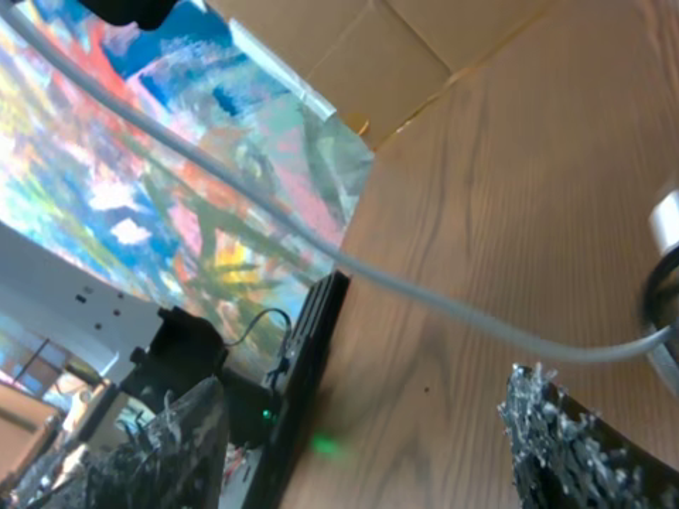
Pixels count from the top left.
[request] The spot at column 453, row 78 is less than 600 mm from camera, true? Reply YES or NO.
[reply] NO
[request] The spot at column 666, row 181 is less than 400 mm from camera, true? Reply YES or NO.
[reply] YES
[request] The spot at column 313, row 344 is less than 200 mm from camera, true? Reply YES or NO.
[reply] NO
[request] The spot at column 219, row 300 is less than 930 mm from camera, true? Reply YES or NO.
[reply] NO
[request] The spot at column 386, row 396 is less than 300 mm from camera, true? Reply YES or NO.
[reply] NO
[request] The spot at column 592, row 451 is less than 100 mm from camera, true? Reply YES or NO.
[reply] YES
